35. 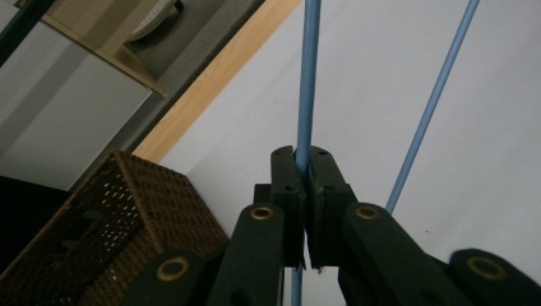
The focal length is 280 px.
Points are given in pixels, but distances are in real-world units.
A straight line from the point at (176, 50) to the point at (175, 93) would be 11.5 inches long.
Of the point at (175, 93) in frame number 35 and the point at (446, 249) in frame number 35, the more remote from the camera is the point at (175, 93) in frame number 35.
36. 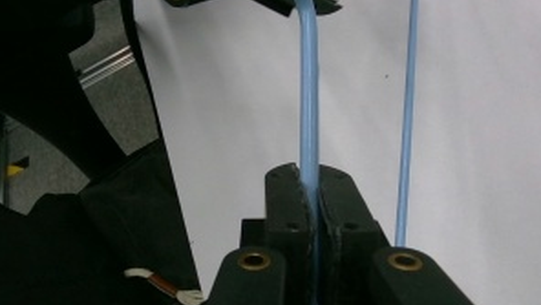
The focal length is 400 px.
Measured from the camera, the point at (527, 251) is 7.5 inches away.
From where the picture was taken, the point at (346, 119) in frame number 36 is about 10.2 inches away.
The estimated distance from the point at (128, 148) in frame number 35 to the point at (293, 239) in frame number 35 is 61.5 inches.
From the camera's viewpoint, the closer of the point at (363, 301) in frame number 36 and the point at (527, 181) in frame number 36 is the point at (363, 301) in frame number 36.
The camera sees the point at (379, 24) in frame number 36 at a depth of 11.4 inches.
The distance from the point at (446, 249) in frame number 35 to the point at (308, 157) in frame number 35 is 8.8 inches.
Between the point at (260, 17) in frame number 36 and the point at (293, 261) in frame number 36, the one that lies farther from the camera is the point at (260, 17) in frame number 36.
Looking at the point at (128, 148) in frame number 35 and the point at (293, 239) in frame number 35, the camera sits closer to the point at (293, 239) in frame number 35.
